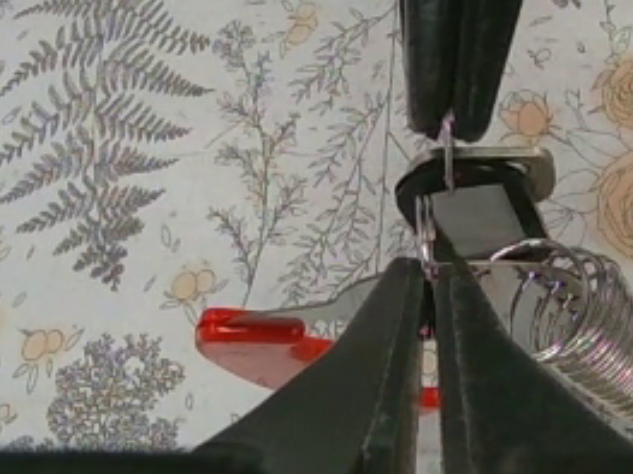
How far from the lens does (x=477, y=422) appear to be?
8.4 centimetres

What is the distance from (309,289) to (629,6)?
14.9 cm

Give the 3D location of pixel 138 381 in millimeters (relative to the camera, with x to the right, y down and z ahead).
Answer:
(-59, 48, 332)

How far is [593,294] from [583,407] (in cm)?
7.3

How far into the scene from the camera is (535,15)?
12.82 inches

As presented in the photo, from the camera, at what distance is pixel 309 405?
91mm

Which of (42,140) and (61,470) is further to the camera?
(42,140)

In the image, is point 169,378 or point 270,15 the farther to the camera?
point 270,15

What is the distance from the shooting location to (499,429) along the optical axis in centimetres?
8.3

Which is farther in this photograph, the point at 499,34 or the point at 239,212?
the point at 239,212

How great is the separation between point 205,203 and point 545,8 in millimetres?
142

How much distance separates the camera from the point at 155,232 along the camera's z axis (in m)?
0.35

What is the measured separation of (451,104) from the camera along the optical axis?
128 mm

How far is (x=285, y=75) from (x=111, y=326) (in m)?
0.11

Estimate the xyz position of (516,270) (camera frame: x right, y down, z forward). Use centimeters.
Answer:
(3.2, 0.5, 15.0)

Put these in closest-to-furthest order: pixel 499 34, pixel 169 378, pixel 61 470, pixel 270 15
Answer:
pixel 61 470
pixel 499 34
pixel 169 378
pixel 270 15

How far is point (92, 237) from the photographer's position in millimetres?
361

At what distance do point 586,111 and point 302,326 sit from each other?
160 millimetres

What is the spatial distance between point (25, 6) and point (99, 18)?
40mm

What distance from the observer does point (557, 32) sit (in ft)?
1.05

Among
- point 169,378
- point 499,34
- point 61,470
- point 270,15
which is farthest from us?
point 270,15

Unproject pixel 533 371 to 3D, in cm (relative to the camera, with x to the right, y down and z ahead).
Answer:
(2.3, 1.4, 9.8)

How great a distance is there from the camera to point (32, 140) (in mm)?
388
